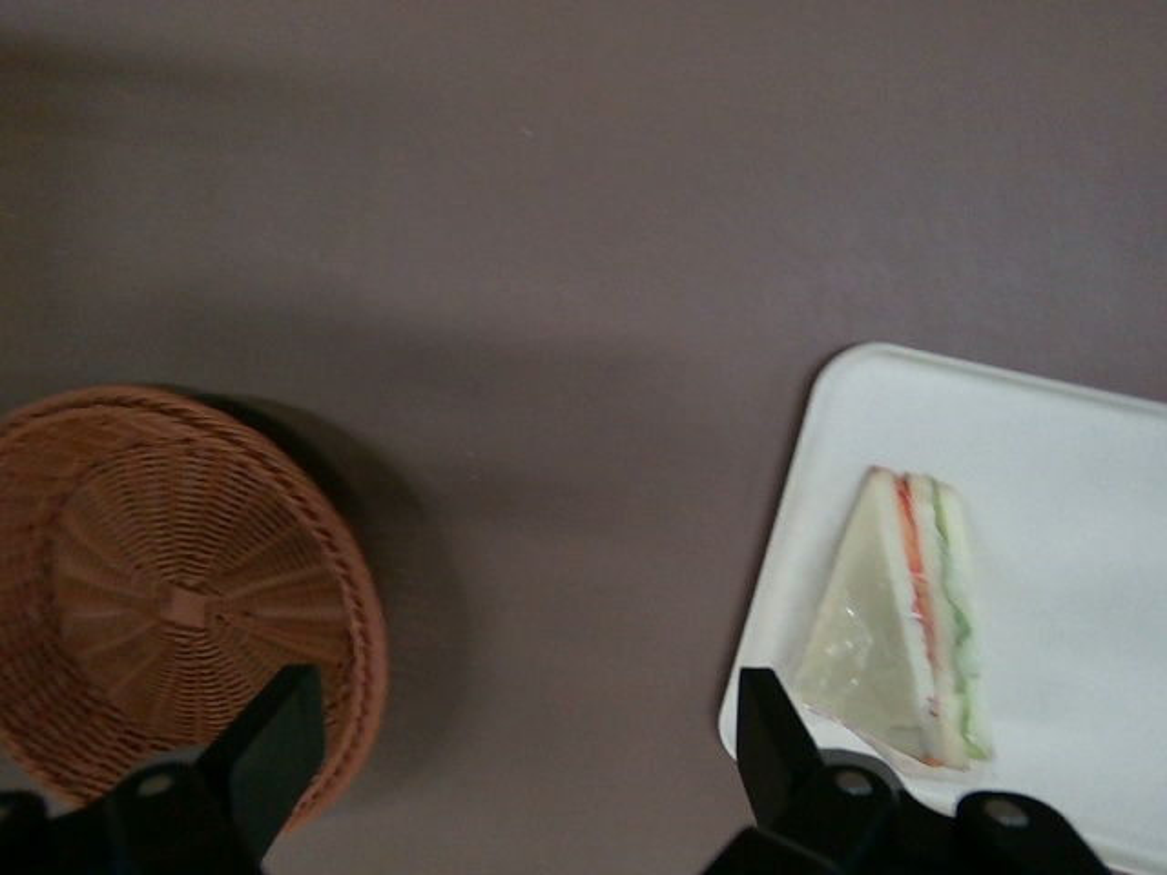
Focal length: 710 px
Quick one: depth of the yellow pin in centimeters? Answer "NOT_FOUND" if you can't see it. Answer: NOT_FOUND
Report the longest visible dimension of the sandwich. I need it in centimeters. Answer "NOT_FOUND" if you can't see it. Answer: Around 14.7cm.
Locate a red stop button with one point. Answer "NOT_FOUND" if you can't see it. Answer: NOT_FOUND
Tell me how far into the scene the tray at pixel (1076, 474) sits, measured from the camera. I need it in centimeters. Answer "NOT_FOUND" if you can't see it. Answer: Around 38.0cm.
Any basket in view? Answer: Yes.
